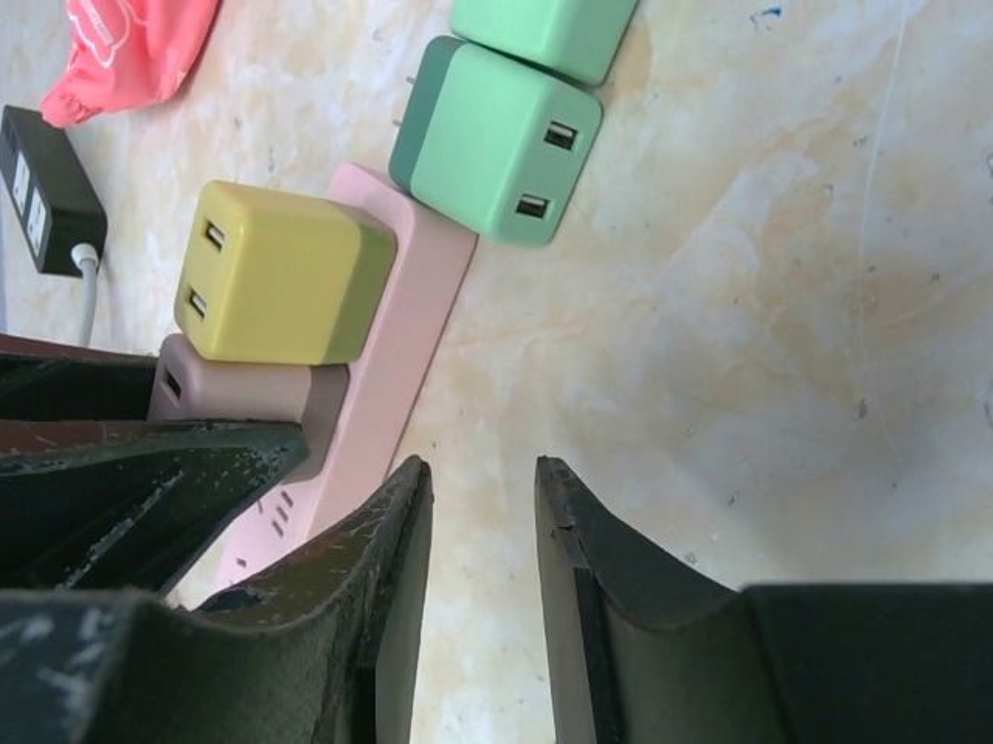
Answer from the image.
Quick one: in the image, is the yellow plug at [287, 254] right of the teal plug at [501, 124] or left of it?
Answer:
left
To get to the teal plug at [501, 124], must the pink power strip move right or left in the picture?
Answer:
right
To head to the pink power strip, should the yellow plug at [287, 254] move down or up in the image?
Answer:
down
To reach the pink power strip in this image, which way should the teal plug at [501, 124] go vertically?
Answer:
down
